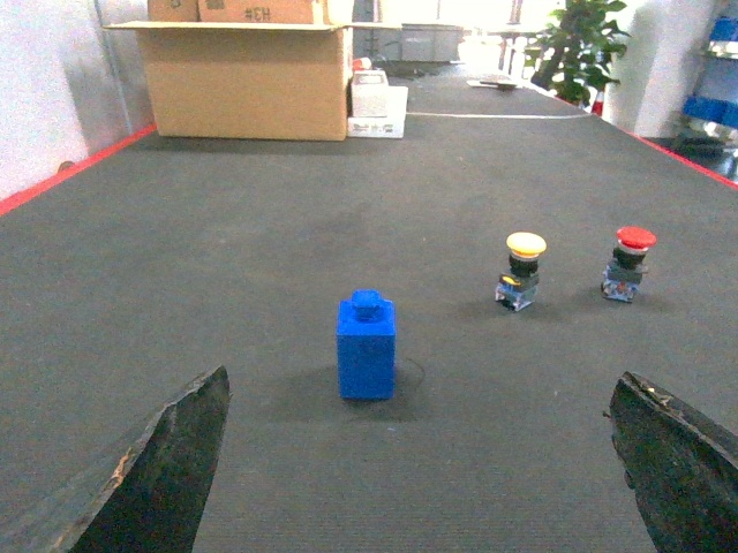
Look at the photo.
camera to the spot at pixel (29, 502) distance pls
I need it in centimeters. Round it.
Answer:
31
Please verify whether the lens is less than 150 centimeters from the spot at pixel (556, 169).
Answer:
yes
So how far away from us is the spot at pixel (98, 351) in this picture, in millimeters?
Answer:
440
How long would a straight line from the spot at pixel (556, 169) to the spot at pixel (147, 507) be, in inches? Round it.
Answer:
40
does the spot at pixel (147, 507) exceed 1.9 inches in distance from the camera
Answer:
yes
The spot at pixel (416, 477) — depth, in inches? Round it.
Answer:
13
